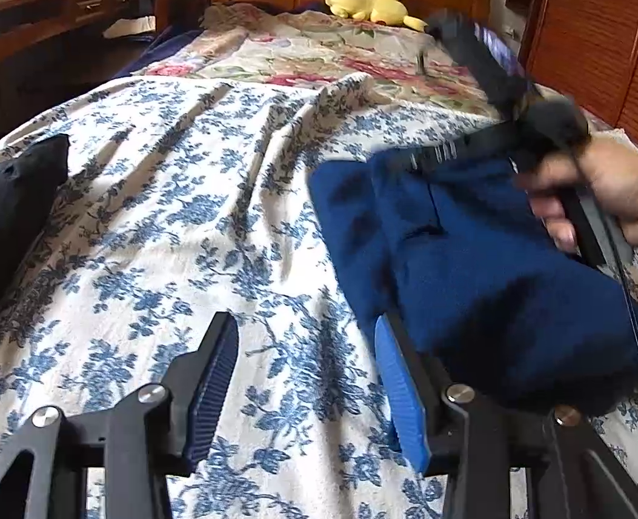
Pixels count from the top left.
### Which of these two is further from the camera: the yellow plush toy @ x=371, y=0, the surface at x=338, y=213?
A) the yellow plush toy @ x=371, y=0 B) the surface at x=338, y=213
A

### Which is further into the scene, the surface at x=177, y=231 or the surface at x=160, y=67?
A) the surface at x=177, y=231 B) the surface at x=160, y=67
B

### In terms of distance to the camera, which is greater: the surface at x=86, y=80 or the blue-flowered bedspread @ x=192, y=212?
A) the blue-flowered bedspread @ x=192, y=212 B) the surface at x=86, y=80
B

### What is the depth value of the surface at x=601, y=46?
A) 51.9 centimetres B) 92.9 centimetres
B

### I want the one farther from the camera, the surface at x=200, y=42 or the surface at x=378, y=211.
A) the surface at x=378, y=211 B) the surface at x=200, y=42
B

